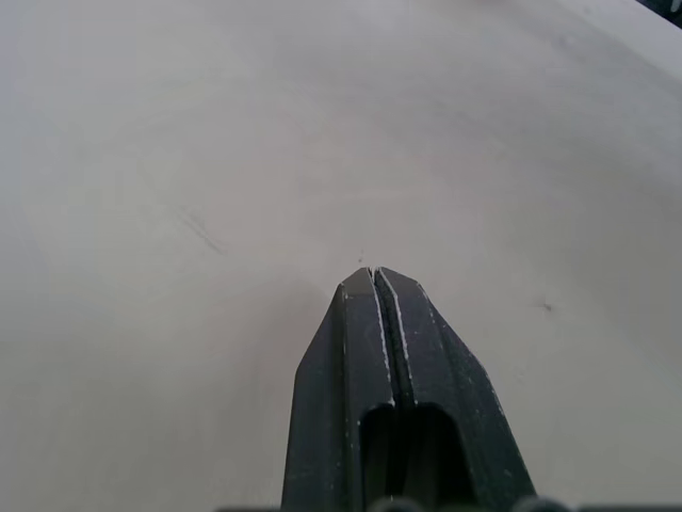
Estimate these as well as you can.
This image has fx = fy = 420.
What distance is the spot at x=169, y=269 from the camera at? The depth is 127 mm.
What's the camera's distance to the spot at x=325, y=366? Somewhere near 65 mm.
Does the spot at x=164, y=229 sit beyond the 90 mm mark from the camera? yes
